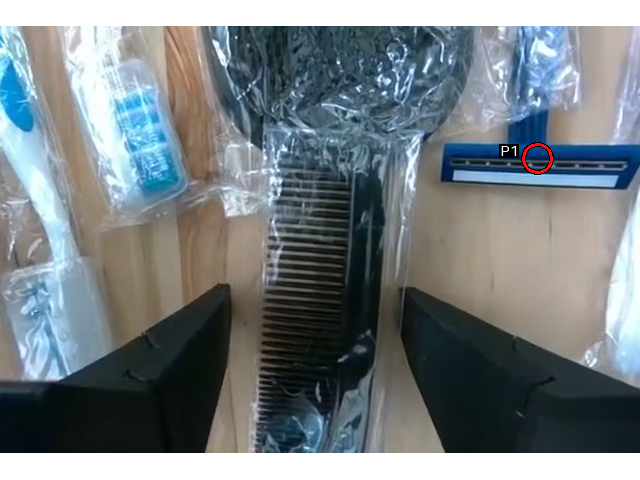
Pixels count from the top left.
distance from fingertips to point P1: 69 millimetres.
